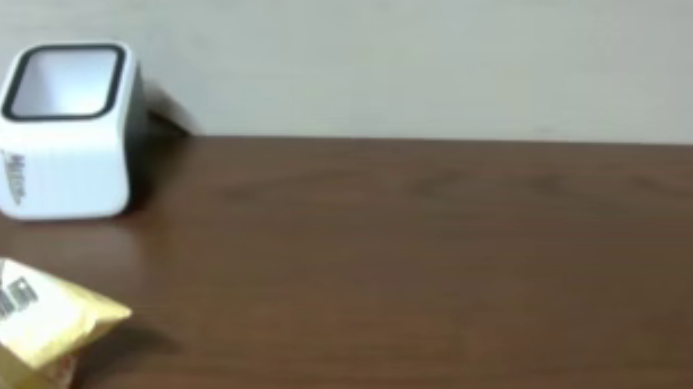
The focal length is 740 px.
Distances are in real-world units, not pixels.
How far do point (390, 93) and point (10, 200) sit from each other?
28.7 cm

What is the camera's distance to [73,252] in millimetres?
474

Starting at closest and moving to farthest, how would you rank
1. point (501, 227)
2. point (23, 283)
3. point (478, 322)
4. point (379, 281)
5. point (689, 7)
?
point (23, 283), point (478, 322), point (379, 281), point (501, 227), point (689, 7)

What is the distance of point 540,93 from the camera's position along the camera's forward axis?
0.588 meters

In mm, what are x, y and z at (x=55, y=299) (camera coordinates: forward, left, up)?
(335, 128, -47)

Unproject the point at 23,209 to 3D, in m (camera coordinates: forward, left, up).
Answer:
(0.500, 0.208, -0.011)

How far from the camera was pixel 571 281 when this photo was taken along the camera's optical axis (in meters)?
0.419

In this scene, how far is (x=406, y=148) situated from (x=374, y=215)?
11.6cm

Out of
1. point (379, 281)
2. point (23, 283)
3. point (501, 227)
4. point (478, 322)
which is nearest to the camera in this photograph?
point (23, 283)

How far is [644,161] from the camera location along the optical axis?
1.843 feet

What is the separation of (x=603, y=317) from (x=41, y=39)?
1.569 feet

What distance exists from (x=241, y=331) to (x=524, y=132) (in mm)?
318

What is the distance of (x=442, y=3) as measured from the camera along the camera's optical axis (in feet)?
1.856

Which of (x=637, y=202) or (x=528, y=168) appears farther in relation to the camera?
(x=528, y=168)

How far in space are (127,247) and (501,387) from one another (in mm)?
255

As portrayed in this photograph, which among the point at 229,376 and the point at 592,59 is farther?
the point at 592,59

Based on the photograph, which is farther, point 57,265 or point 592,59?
point 592,59

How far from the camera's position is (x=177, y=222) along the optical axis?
50.3cm

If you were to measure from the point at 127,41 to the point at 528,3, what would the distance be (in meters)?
0.313

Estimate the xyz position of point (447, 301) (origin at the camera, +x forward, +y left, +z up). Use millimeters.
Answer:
(408, -57, -61)

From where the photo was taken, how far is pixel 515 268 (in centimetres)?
43.6

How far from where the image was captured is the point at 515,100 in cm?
59.4

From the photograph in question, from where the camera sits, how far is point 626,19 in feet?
1.820
